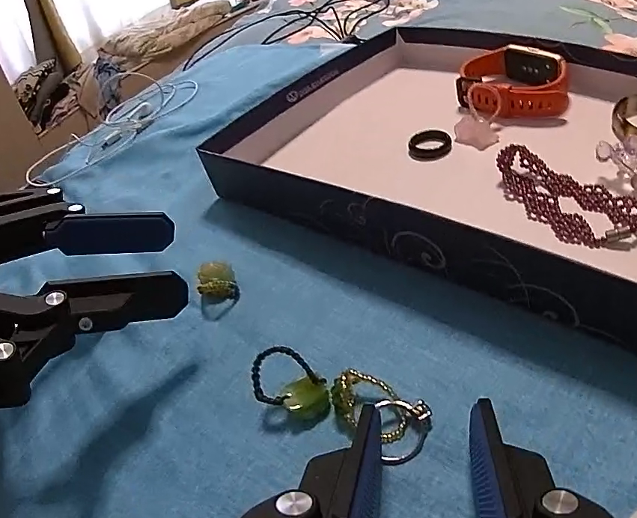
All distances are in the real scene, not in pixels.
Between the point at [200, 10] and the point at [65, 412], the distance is 236.1 cm.
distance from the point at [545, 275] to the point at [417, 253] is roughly 5.1 cm
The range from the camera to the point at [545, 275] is 12.5 cm.
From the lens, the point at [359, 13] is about 87.3 cm away.
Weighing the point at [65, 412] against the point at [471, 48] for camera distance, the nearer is the point at [65, 412].
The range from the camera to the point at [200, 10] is 205.9 cm.
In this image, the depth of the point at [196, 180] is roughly 28.3 cm.
